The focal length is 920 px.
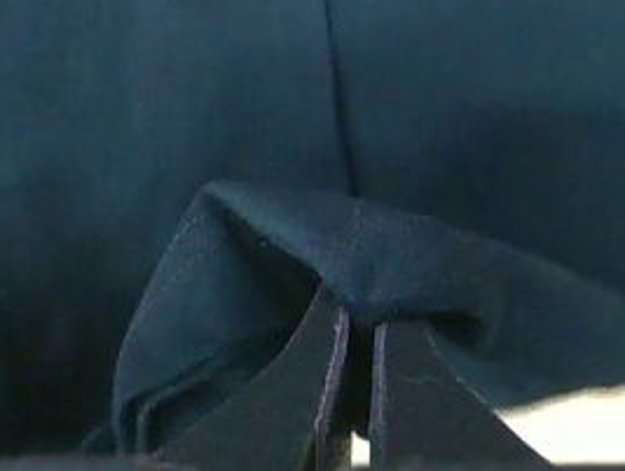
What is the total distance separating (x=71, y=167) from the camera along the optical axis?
0.26 metres

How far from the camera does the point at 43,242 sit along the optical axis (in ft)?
0.87

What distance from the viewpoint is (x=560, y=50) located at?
7.81 inches

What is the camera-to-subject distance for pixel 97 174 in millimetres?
255

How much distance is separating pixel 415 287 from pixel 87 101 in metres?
0.14

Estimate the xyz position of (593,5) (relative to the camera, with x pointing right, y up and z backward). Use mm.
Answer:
(61, 50, -193)

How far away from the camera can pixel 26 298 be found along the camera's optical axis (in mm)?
267

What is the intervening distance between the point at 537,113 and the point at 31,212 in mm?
145

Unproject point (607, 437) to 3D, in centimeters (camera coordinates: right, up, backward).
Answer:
(7.6, -5.2, -23.2)

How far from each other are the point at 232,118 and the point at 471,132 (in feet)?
0.20

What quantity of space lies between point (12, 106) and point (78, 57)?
0.03 metres

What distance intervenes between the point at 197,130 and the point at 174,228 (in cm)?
2.7

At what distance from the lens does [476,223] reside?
21.4cm

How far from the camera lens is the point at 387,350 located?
0.11 meters

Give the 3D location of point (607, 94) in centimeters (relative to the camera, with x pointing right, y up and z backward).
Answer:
(6.6, 3.1, -19.9)

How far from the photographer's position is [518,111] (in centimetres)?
20.5

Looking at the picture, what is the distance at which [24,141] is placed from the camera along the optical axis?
263 millimetres
